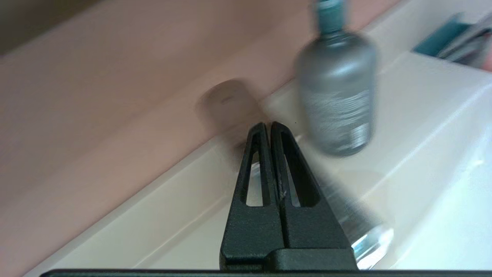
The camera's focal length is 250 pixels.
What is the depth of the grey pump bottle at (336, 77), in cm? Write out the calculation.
Physical size ~ 7.2 cm
Endpoints: (296, 76), (375, 79)
Apparent size = sqrt((375 - 296)**2 + (79 - 76)**2) = 79 px
Distance = focal length * physical size / apparent size = 250 * 7.2 / 79 = 22.8 cm
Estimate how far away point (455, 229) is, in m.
0.308
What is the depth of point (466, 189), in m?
0.317
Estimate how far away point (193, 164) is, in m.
0.295
